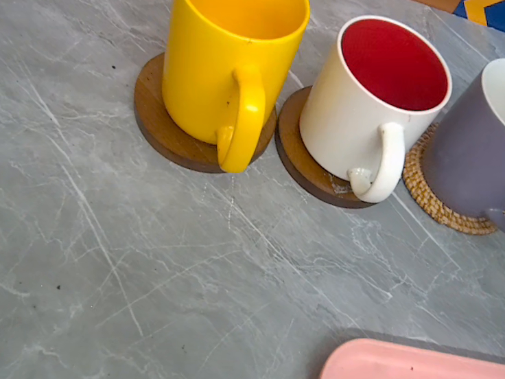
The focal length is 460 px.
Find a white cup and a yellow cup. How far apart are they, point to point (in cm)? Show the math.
White cup: at (353, 127), depth ≈ 30.6 cm
Yellow cup: at (239, 1), depth ≈ 31.3 cm
Offset across the image ≈ 11.0 cm
Depth offset = 31.3 - 30.6 = 0.7 cm
Distance = √(offset across the image² + depth offset²) = √(11.0² + 0.7²) = 11.0 cm
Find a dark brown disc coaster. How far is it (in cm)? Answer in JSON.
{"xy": [175, 144], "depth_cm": 32.5}
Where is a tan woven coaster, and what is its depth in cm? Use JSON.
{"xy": [468, 224], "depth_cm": 37.5}
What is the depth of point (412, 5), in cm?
53.6
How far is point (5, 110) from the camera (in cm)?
31.4
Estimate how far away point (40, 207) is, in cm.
28.6
